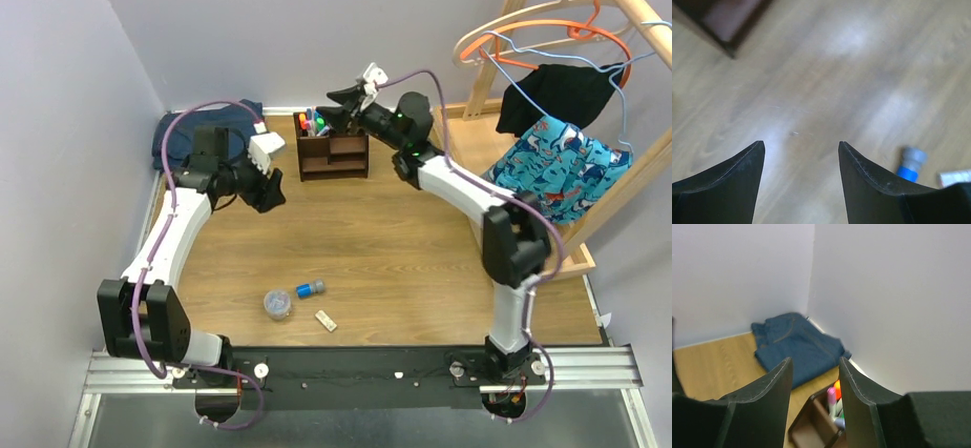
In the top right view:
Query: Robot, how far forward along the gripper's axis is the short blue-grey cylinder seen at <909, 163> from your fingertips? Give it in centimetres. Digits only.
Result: 6.8
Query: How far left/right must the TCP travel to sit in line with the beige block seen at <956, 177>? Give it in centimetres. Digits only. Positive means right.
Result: +23.9
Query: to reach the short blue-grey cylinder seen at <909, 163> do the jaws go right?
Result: Yep.
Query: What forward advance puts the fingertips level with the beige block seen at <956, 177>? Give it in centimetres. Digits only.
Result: 5.9
